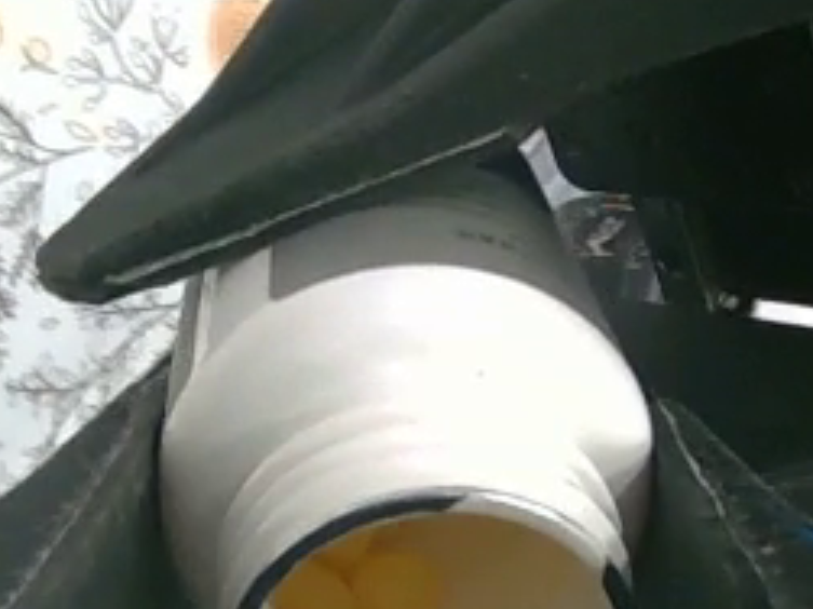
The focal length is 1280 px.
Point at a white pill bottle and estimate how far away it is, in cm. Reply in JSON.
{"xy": [409, 422], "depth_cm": 11.1}
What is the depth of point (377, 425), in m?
0.11
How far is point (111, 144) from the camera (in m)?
0.37
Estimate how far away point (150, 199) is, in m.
0.13
